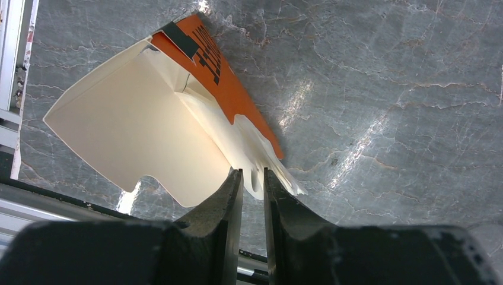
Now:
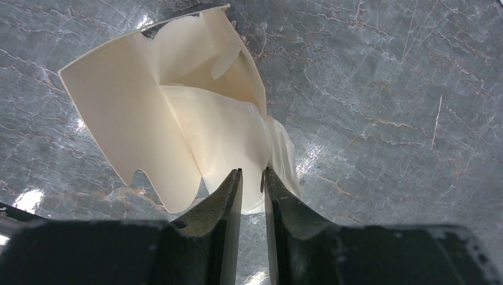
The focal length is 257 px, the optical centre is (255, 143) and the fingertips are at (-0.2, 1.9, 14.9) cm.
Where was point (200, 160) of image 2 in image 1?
[222, 153]
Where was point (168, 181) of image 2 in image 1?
[182, 182]
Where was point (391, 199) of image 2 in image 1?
[449, 169]
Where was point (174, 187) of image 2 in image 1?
[189, 184]
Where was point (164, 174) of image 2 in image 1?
[177, 174]
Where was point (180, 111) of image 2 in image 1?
[196, 113]
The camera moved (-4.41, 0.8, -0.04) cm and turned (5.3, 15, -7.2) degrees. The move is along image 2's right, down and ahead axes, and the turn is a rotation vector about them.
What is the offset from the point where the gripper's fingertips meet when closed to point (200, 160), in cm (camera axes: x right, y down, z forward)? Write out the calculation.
Same point in image 1: (222, 153)
Lens distortion: small
With the camera's turn undone = (222, 153) rotated by (-5.3, -15, 7.2) degrees = (146, 170)
Parallax in x = 146 − 200 = -54 px
Pixels from centre = 146 − 255 = -109 px
Depth = (focal length × move right − pixels from centre × move ahead) / parallax = (257 × (-4.41) − (-109) × (-0.04)) / (-54) = (-1133.37 − 4.36) / (-54) = -1137.73 / (-54) = 21.1 cm
Right of the camera = (x − centre x) × depth / focal length = (200 − 255) × 21.1 / 257 = -4.5 cm
Down from the camera = (y − centre y) × depth / focal length = (160 − 143) × 21.1 / 257 = 1.4 cm
Offset = (right, down, depth) − fingertips = (-4.5, 1.4, 21.1) − (-0.2, 1.9, 14.9) = (-4.3, -0.5, 6.2) cm
Between the fingers? no
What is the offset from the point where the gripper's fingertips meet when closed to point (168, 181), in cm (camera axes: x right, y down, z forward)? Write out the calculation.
Same point in image 1: (182, 182)
Lens distortion: small
With the camera's turn undone = (182, 182) rotated by (-5.3, -15, 7.2) degrees = (92, 198)
Parallax in x = 92 − 168 = -76 px
Pixels from centre = 92 − 255 = -163 px
Depth = (focal length × move right − pixels from centre × move ahead) / parallax = (257 × (-4.41) − (-163) × (-0.04)) / (-76) = (-1133.37 − 6.52) / (-76) = -1139.89 / (-76) = 15.0 cm
Right of the camera = (x − centre x) × depth / focal length = (168 − 255) × 15.0 / 257 = -5.1 cm
Down from the camera = (y − centre y) × depth / focal length = (181 − 143) × 15.0 / 257 = 2.2 cm
Offset = (right, down, depth) − fingertips = (-5.1, 2.2, 15.0) − (-0.2, 1.9, 14.9) = (-4.9, 0.3, 0.1) cm
Between the fingers? maybe
